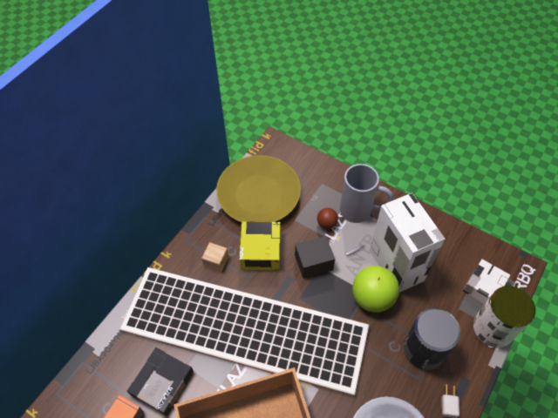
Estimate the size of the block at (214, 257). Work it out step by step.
Actual size ≈ 4.4 cm
Endpoints: (204, 252), (225, 262)
Size in pixels = sqrt((225 - 204)^2 + (262 - 252)^2) = 23 px
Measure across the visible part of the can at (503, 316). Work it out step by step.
Actual size ≈ 7.4 cm
Endpoints: (487, 300), (520, 333)
Size in pixels = sqrt((520 - 487)^2 + (333 - 300)^2) = 47 px
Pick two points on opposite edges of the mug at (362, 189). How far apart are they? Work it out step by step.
Actual size ≈ 9.6 cm
Endpoints: (340, 206), (378, 178)
Size in pixels = sqrt((378 - 340)^2 + (206 - 178)^2) = 47 px
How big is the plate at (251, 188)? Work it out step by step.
Actual size ≈ 17.5 cm
Endpoints: (216, 188), (300, 188)
Size in pixels = 300 - 216 = 84 px
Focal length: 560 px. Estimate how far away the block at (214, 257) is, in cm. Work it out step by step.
Depth = focal length * actual size / size in pixels = 560 * 4.4 / 23 = 107.1 cm
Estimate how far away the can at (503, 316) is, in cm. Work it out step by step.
Depth = focal length * actual size / size in pixels = 560 * 7.4 / 47 = 88.2 cm
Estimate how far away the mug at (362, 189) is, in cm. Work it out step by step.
Depth = focal length * actual size / size in pixels = 560 * 9.6 / 47 = 114.4 cm
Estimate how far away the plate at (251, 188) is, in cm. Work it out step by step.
Depth = focal length * actual size / size in pixels = 560 * 17.5 / 84 = 116.7 cm
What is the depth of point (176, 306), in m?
1.04
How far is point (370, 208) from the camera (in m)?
1.12
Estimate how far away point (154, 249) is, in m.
1.41
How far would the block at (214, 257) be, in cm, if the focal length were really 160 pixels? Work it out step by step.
Depth = focal length * actual size / size in pixels = 160 * 4.4 / 23 = 30.6 cm
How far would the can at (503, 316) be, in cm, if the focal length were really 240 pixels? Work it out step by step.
Depth = focal length * actual size / size in pixels = 240 * 7.4 / 47 = 37.8 cm
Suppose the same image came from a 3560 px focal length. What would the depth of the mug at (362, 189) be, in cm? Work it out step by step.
Depth = focal length * actual size / size in pixels = 3560 * 9.6 / 47 = 727.1 cm
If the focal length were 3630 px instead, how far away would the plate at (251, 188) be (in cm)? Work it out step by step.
Depth = focal length * actual size / size in pixels = 3630 * 17.5 / 84 = 756.2 cm
